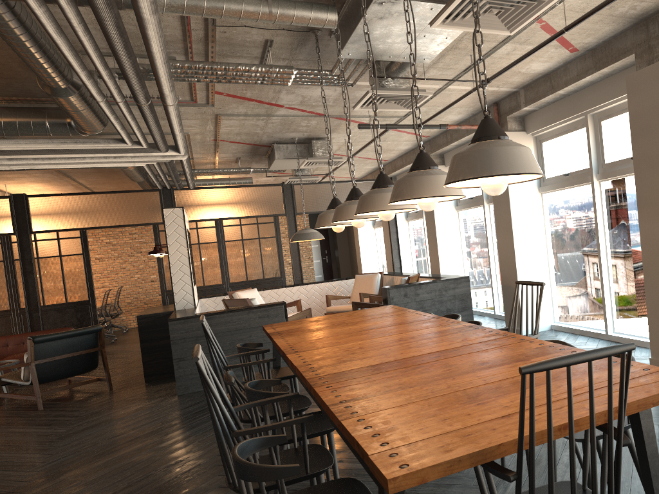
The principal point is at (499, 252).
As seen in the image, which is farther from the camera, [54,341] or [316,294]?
[316,294]

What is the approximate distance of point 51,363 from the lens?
19.4 feet

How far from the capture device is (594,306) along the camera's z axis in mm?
6525

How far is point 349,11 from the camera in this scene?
3.75m

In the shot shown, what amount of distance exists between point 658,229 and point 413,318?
7.45 feet

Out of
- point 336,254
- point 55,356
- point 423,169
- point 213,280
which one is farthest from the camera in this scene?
point 336,254

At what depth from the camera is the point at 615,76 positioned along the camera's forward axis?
5525mm

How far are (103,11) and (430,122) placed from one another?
534 centimetres

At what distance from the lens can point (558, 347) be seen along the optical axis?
259cm

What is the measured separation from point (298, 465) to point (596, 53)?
15.7ft

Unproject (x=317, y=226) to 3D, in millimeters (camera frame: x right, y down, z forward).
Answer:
(-1404, -203, 4134)

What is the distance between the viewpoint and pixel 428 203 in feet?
8.06

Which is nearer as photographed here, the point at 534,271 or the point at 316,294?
the point at 534,271

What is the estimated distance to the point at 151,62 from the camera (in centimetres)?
349

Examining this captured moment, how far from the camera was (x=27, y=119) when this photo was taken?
4.99m

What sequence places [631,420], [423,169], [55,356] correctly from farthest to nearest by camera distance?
[55,356]
[423,169]
[631,420]

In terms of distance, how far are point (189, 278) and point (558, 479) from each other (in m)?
5.82

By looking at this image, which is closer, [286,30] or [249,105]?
[286,30]

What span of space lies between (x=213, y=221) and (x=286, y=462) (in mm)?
9534

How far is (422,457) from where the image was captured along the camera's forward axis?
145 cm

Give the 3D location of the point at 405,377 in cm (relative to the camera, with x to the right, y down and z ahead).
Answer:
(-41, 54, 232)

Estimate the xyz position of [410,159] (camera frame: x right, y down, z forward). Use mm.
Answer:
(-1714, -1802, 10346)

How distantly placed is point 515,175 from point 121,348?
10.5m
